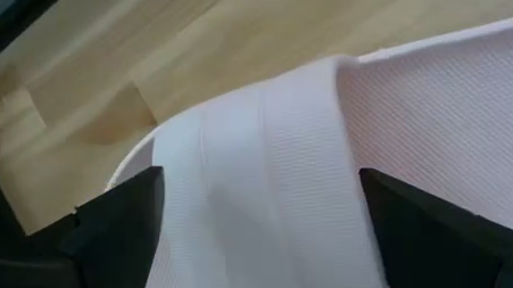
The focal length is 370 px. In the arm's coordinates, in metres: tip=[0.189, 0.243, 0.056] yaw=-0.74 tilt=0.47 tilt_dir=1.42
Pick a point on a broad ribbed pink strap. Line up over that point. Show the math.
Broad ribbed pink strap: at (259, 194)
Spot straight below the gripper: (262, 182)
Error right in the image ≈ -0.001 m
Error up in the image ≈ -0.003 m
Image right, in the arm's axes = (cos(yaw), sin(yaw)) = (cos(-0.74), sin(-0.74)) = (0.738, -0.674)
Image up, in the arm's axes = (-sin(yaw), cos(yaw)) = (0.674, 0.738)
Move = error right × image right + error up × image up = -0.001 × (0.738, -0.674) + (-0.003) × (0.674, 0.738) = (-0.003, -0.002) m
Goal = tip + move = (0.189, 0.243) + (-0.003, -0.002) = (0.186, 0.241) m
Distance to move = √((-0.003)² + (-0.002)²) = 0.004 m
Lined up before the move (within 0.02 m)? 0.004 < 0.02, so yes
